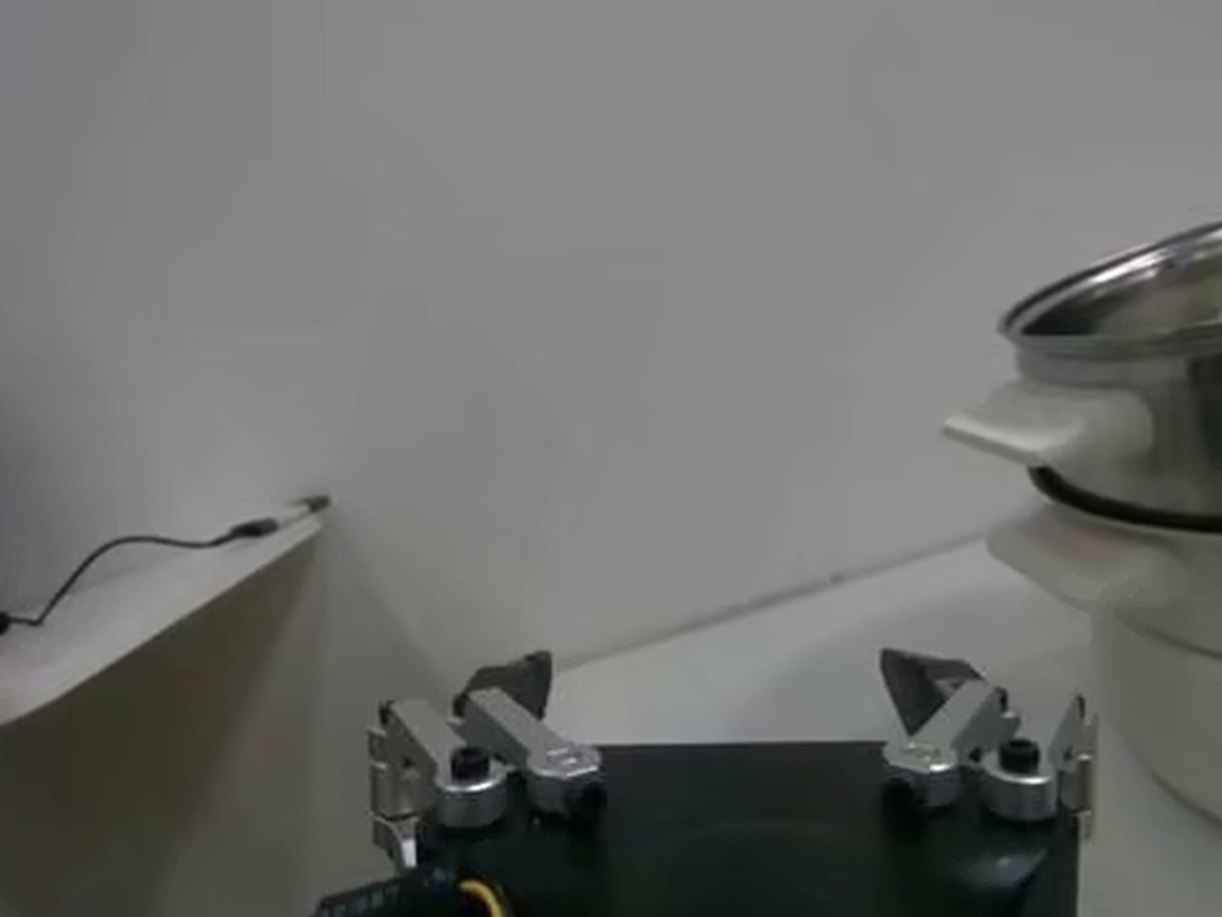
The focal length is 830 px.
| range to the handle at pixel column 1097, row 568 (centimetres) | 30.7 |
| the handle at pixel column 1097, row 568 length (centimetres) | 8.3 |
